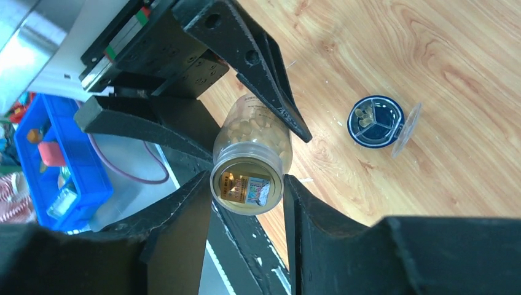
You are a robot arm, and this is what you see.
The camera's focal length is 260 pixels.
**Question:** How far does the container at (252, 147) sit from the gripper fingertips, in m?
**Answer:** 0.021 meters.

